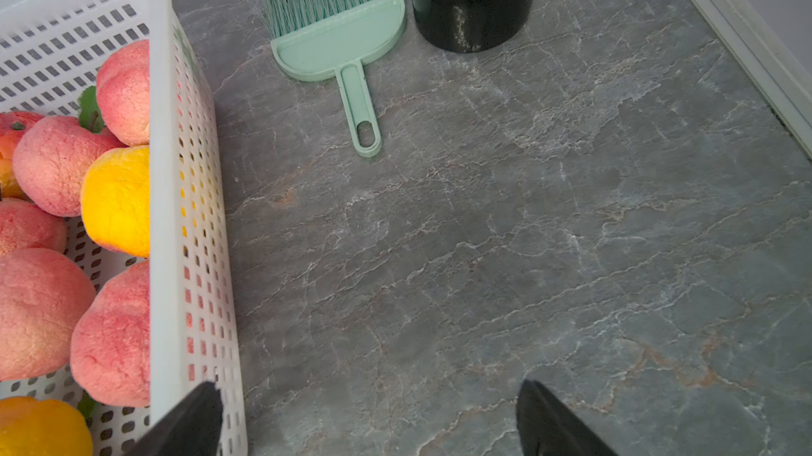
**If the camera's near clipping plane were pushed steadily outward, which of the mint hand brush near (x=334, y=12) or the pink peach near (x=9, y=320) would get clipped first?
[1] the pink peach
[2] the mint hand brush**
1

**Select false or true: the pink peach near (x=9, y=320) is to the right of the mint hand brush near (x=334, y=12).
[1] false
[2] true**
1

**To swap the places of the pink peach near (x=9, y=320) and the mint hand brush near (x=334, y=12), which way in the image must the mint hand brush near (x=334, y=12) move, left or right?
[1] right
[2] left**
2

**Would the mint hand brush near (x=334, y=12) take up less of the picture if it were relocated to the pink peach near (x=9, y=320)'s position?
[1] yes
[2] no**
2

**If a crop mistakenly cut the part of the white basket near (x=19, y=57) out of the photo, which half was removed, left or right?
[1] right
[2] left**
2

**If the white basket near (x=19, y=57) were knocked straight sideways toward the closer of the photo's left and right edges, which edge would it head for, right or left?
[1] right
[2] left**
2

